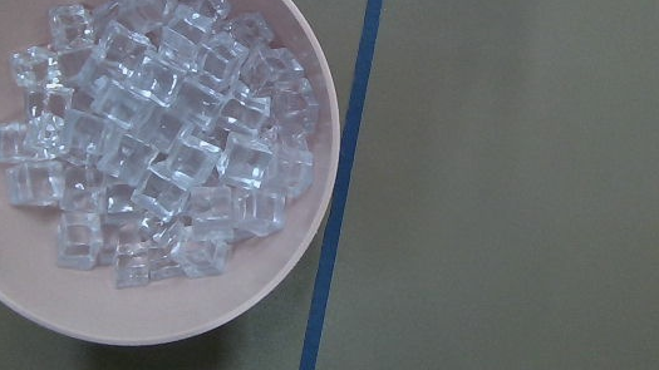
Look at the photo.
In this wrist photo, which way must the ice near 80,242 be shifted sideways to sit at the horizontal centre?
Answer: right
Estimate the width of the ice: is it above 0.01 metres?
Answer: yes
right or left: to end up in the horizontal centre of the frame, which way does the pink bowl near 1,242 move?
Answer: right
